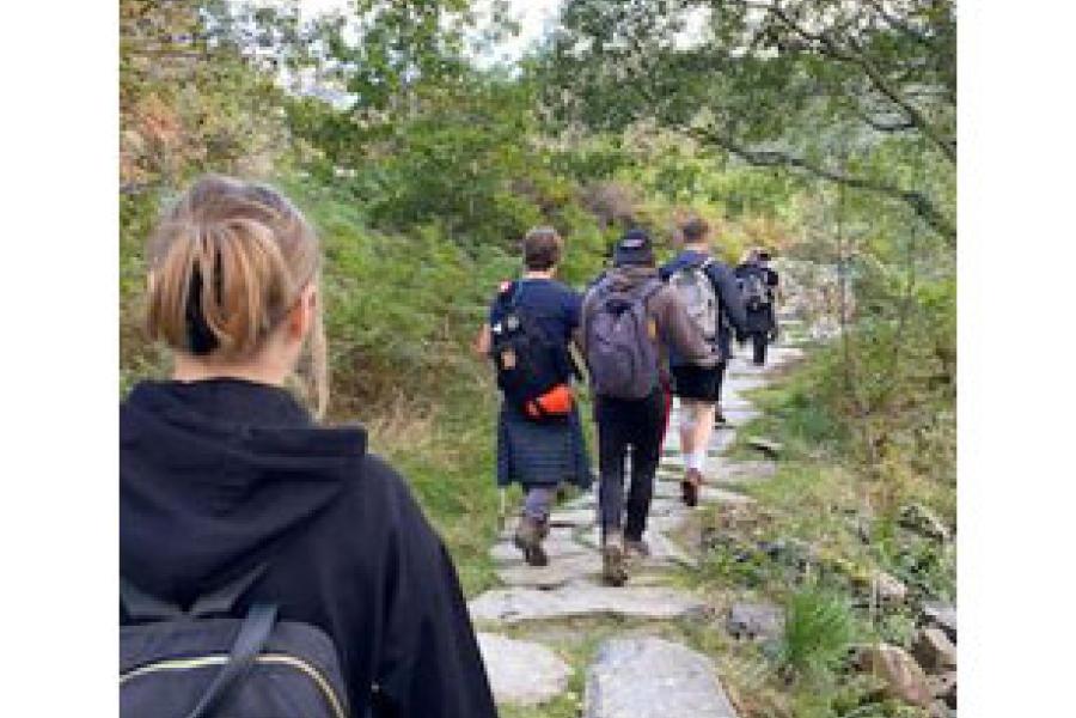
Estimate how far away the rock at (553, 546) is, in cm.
459.4
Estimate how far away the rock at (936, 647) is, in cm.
413.3
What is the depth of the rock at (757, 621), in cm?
389.1
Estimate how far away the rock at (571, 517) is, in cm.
506.6
